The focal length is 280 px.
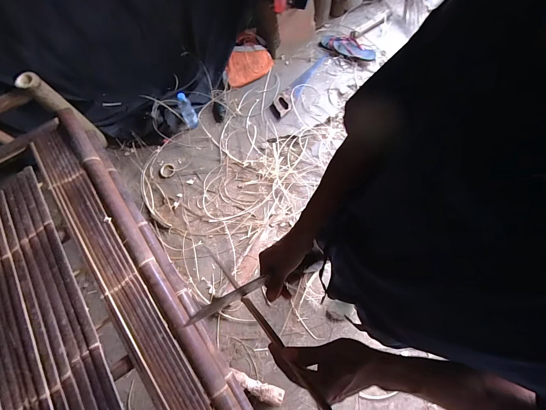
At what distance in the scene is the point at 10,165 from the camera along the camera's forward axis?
51.44 inches

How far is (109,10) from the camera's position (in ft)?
4.032

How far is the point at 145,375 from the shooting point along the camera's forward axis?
919mm

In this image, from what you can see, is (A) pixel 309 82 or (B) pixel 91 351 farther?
(A) pixel 309 82

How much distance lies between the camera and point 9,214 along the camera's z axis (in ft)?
3.523

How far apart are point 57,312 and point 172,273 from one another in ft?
1.272

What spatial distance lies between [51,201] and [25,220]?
4.21 inches

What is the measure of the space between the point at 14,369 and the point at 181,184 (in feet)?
2.986

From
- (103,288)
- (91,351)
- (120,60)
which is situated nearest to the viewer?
(91,351)

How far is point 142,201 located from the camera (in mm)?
1424

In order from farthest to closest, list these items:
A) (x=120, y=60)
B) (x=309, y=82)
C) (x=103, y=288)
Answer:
(x=309, y=82)
(x=120, y=60)
(x=103, y=288)

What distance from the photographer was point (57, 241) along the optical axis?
1037mm

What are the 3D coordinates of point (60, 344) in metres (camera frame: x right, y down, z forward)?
(-0.679, 0.446, 0.892)

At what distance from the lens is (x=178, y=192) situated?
1439mm

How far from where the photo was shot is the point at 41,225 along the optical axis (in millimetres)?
1054

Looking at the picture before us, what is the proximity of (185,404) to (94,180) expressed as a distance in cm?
89.4

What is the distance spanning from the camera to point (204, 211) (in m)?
1.412

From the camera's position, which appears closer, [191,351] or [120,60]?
[191,351]

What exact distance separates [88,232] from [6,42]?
2.992ft

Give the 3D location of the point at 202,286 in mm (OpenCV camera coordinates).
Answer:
(-329, 381, 1305)

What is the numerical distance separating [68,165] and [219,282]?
0.809m

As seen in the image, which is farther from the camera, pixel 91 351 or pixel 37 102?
pixel 37 102

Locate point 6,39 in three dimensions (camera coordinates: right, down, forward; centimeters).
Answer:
(-112.1, -69.6, 117.6)
